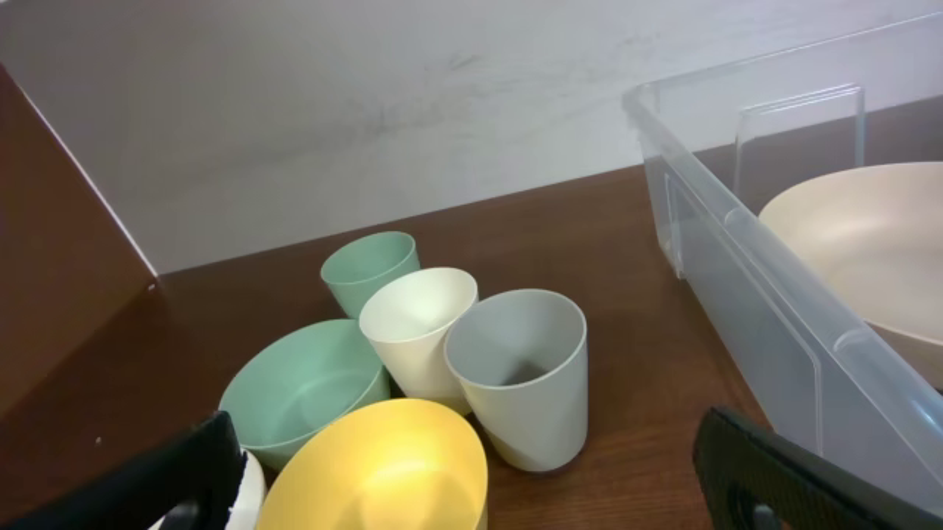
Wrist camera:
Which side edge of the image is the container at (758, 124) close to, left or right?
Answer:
Right
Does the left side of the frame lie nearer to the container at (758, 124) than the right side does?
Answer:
No
